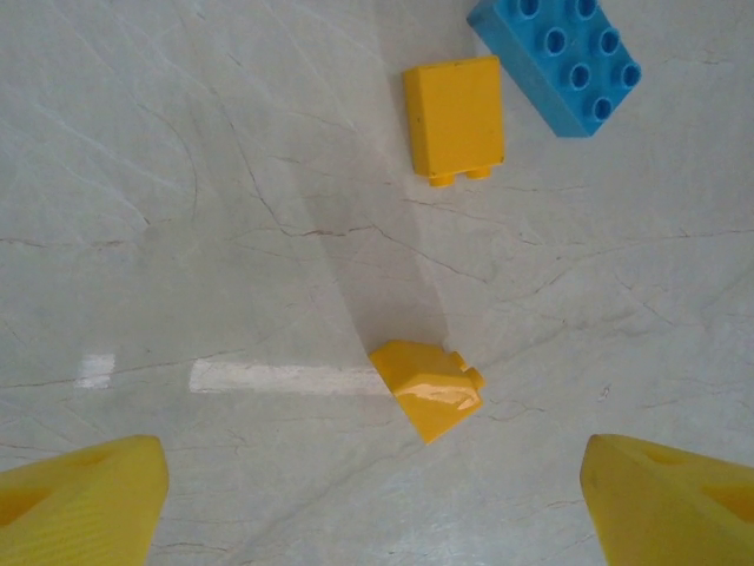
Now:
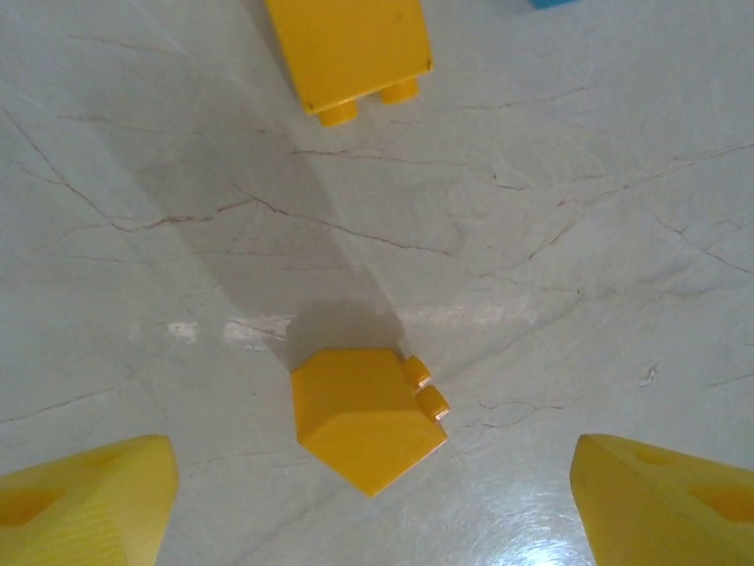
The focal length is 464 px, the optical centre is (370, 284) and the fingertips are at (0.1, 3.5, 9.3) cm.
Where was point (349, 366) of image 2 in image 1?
[415, 350]
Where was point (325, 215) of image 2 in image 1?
[414, 243]
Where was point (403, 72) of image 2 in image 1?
[487, 162]
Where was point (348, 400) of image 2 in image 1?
[424, 367]
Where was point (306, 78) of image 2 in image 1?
[434, 157]
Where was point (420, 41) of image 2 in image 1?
[499, 146]
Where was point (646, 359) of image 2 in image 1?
[603, 379]
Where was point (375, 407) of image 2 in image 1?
[442, 373]
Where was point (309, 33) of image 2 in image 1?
[441, 133]
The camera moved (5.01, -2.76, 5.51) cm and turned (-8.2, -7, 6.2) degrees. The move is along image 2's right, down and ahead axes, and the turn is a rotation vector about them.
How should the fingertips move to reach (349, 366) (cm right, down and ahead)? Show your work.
In image 1: (415, 350)
Lens distortion: small
Without the rotation = (415, 350) rotated by (8.2, 7, -6.2) degrees = (476, 275)
Shift in x = 476 - 349 = 127 px
Pixels from centre = 476 - 370 = 106 px
Depth = (focal length × move right - pixels from centre × move ahead) / shift = (464 × 5.01 - 106 × 5.51) / 127 = (2324.64 - 584.06) / 127 = 1740.58 / 127 = 13.7 cm
Right of the camera = (x - centre x) × depth / focal length = (349 - 370) × 13.7 / 464 = -0.6 cm
Down from the camera = (y - centre y) × depth / focal length = (366 - 284) × 13.7 / 464 = 2.4 cm
From the fingertips = (right, down, depth) - fingertips = (-0.6, 2.4, 13.7) - (0.1, 3.5, 9.3) = (-0.7, -1.1, 4.4) cm
Is that point where the fingertips would close? no
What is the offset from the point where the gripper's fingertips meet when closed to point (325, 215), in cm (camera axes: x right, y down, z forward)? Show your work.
In image 1: (414, 243)
Lens distortion: small
Without the rotation = (414, 243) rotated by (8.2, 7, -6.2) degrees = (465, 165)
Shift in x = 465 - 325 = 140 px
Pixels from centre = 465 - 370 = 95 px
Depth = (focal length × move right - pixels from centre × move ahead) / shift = (464 × 5.01 - 95 × 5.51) / 140 = (2324.64 - 523.45) / 140 = 1801.19 / 140 = 12.9 cm
Right of the camera = (x - centre x) × depth / focal length = (325 - 370) × 12.9 / 464 = -1.3 cm
Down from the camera = (y - centre y) × depth / focal length = (215 - 284) × 12.9 / 464 = -1.9 cm
From the fingertips = (right, down, depth) - fingertips = (-1.3, -1.9, 12.9) - (0.1, 3.5, 9.3) = (-1.4, -5.4, 3.6) cm
Is that point where the fingertips would close? no
